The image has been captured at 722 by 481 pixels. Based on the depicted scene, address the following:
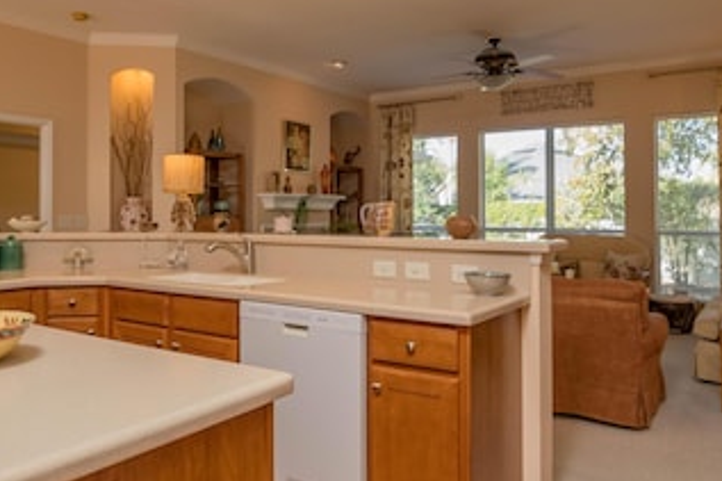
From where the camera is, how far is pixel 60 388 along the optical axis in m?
1.10

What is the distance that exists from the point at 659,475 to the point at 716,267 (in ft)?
14.7

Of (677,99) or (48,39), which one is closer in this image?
(48,39)

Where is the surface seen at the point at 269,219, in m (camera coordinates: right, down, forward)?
(-1.05, -0.25, 6.83)

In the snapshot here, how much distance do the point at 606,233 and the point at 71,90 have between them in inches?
232

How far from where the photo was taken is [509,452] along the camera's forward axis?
249 centimetres

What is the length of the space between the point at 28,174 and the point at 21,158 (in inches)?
10.4

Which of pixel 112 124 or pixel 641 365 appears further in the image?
pixel 112 124

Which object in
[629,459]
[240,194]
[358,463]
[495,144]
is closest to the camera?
[358,463]

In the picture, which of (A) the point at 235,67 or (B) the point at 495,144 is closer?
(A) the point at 235,67

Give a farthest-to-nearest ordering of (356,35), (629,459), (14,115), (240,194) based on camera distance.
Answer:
(240,194)
(356,35)
(14,115)
(629,459)

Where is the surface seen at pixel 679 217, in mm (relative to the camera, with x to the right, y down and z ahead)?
(3402, -275, 7020)

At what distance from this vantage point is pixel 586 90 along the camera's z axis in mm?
7300

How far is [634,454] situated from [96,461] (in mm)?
3200

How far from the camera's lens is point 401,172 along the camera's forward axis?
842cm

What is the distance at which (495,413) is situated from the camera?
2341 millimetres

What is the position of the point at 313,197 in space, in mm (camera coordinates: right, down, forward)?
(-593, -530, 7235)

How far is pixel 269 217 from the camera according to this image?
683cm

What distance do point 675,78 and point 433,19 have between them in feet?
10.5

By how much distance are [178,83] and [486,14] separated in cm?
279

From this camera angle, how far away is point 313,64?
6.84m

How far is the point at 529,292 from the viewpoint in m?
2.54

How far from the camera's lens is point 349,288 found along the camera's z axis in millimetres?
2727
